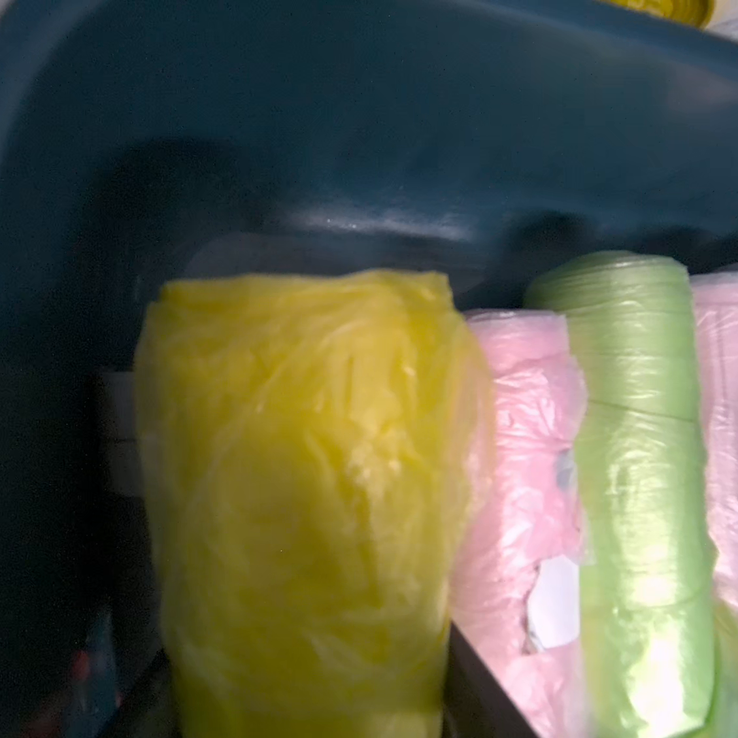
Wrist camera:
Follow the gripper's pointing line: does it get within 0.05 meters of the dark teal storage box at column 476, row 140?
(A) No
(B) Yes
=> A
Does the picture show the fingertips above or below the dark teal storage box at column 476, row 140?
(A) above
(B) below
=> B
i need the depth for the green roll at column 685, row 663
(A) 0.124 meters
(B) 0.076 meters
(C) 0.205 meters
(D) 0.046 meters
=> A
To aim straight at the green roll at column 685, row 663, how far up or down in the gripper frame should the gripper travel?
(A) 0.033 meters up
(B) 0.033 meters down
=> B
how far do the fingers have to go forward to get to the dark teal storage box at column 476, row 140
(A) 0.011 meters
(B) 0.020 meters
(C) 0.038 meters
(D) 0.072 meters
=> D
